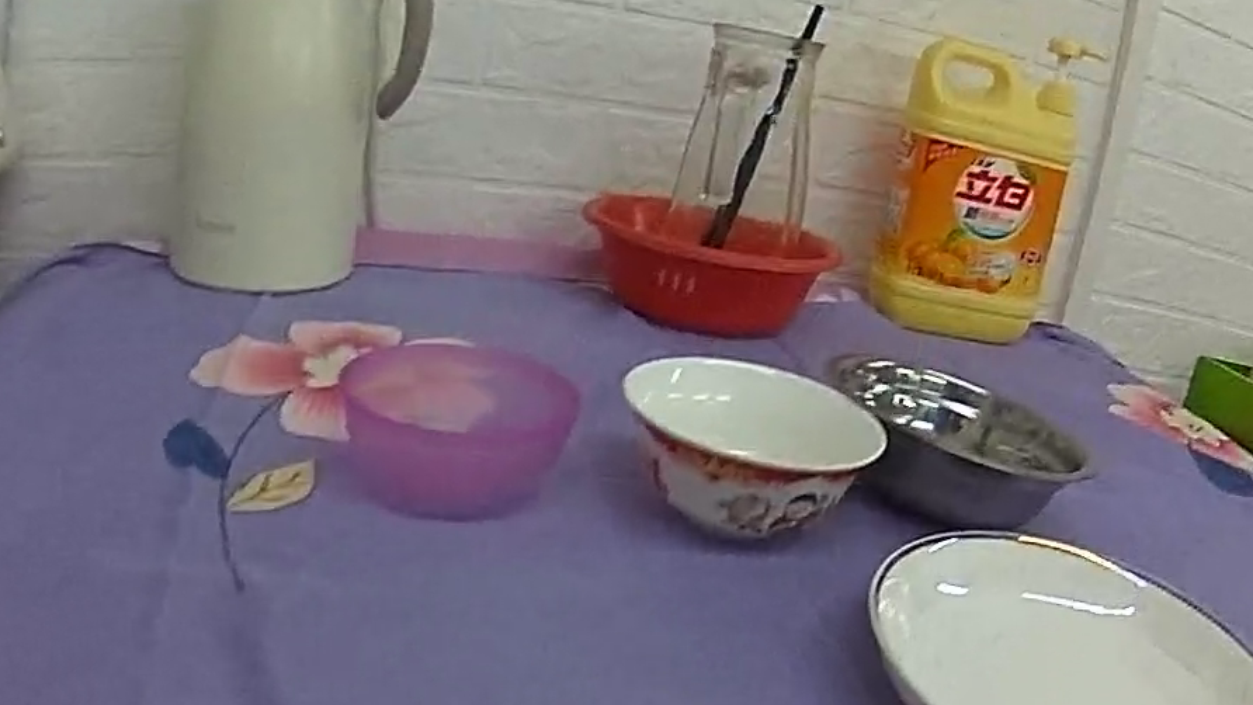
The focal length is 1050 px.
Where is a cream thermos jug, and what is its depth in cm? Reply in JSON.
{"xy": [280, 51], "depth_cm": 59.9}
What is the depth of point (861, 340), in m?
0.747
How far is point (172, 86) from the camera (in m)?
0.710
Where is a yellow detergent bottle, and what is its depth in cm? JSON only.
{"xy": [982, 165], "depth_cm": 75.0}
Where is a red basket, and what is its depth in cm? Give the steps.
Location: (740, 291)
Edge pixels: (602, 246), (807, 294)
Apparent size = √((807 − 602)² + (294 − 246)²) = 211 px
True size ≈ 14.4 cm
Depth = focal length × true size ÷ apparent size = 1050 × 14.4 ÷ 211 = 71.7 cm
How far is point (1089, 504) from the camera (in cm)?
53.8
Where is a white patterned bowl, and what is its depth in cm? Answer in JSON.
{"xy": [787, 431], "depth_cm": 48.0}
